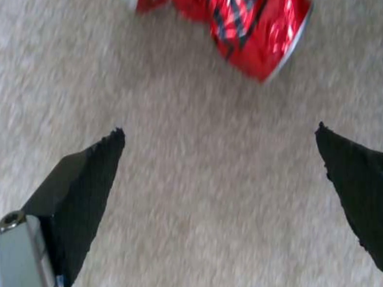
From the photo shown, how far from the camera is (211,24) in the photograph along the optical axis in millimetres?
148

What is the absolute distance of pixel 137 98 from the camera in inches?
6.67

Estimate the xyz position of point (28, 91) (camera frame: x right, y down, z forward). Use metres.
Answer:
(-0.104, -0.025, 0.156)

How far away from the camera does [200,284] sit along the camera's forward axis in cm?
19.5

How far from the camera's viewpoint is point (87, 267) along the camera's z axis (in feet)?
0.575

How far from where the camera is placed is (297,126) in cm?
19.7

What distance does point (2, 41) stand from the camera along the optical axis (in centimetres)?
15.1

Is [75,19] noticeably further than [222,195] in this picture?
No

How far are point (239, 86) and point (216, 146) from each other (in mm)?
40

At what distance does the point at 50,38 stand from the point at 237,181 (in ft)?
0.500

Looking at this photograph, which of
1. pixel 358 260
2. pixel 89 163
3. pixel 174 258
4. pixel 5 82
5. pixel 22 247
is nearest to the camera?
pixel 22 247

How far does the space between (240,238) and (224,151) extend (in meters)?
0.058

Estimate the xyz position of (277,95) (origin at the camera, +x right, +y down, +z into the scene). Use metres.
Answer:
(0.071, -0.030, 0.191)

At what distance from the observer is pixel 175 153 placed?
0.179 m

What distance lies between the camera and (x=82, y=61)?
160mm

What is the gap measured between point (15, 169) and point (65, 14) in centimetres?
8.2

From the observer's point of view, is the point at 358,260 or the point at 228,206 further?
the point at 358,260
